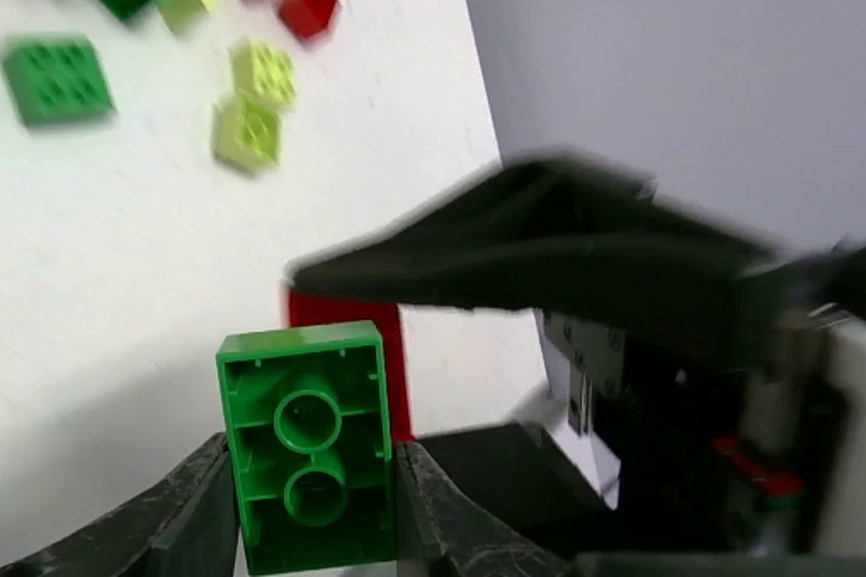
Would the green lego at x=300, y=388 need a longer hook than the green brick at x=262, y=67 to pull it in to the camera? no
If this image were projected onto a see-through screen, is the green brick at x=262, y=67 on the right or left for viewers on the projector's side? left
Would the centre of the photo get closer to the green lego at x=300, y=388 if the green lego at x=300, y=388 were nudged slightly leftward? no
If both were identical tools, which would look smaller to this wrist camera, the green brick at x=262, y=67 or the green lego at x=300, y=388? the green brick
